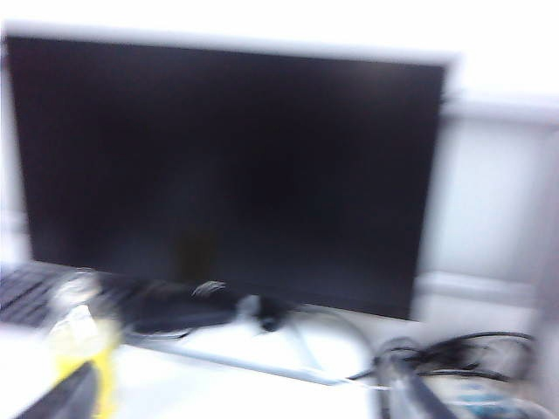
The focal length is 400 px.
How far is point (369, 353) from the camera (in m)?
0.592
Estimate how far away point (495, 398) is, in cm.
53.8
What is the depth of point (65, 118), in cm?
49.7
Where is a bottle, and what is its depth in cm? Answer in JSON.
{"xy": [84, 323], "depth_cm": 37.8}
